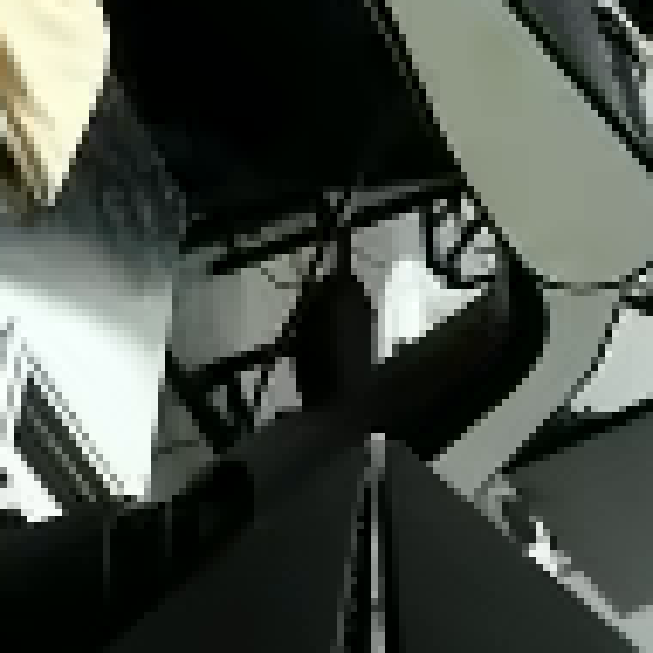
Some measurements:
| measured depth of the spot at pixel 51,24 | 38 inches. |
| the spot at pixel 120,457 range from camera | 39 inches. |
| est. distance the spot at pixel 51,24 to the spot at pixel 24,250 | 5 inches. |
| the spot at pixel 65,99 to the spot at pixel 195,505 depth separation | 8 inches. |
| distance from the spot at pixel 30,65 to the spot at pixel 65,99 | 2 inches. |
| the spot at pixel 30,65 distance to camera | 37 inches. |
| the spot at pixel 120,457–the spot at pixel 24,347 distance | 6 inches. |
